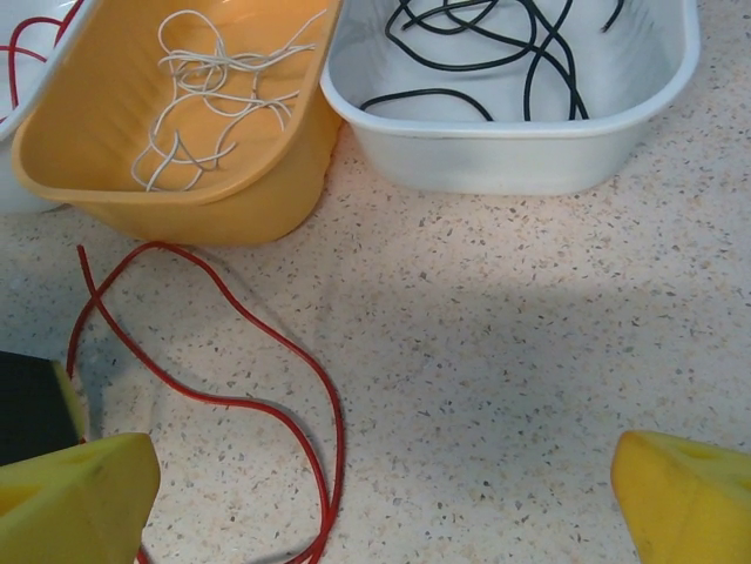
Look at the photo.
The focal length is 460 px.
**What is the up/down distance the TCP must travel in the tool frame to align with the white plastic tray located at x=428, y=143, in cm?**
up 3.9

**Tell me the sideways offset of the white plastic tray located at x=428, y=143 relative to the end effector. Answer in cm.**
right 2.1

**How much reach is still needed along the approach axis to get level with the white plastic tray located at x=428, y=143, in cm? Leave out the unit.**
14.0

